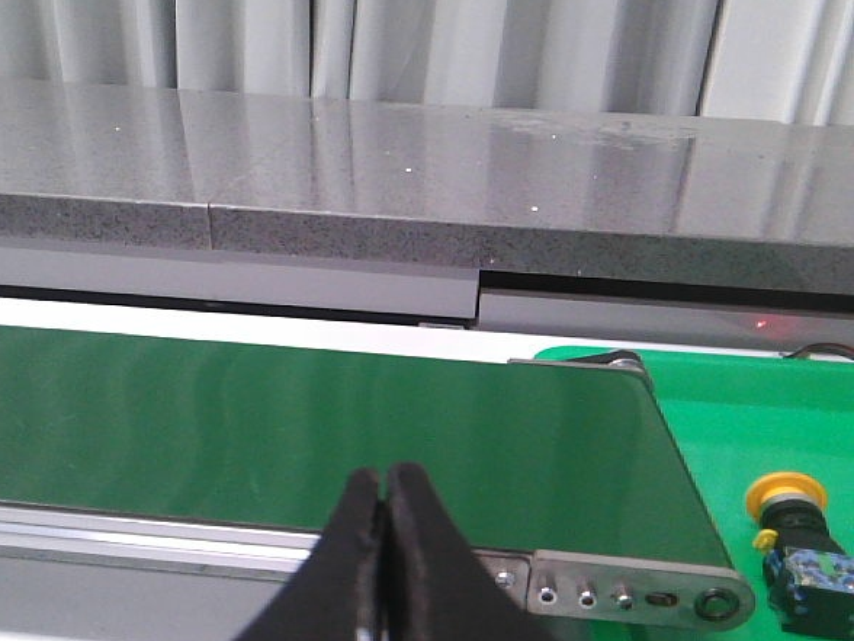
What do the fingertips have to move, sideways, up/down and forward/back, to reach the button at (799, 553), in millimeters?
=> right: 177, then down: 130, then forward: 156
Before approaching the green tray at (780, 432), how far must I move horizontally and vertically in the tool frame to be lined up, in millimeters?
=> right: 238, then down: 141
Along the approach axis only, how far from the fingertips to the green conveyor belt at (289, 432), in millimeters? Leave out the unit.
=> 185
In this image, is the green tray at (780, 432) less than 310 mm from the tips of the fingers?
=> No
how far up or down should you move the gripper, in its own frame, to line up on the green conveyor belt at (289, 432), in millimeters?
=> down: 85
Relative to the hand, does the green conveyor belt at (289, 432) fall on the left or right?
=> left
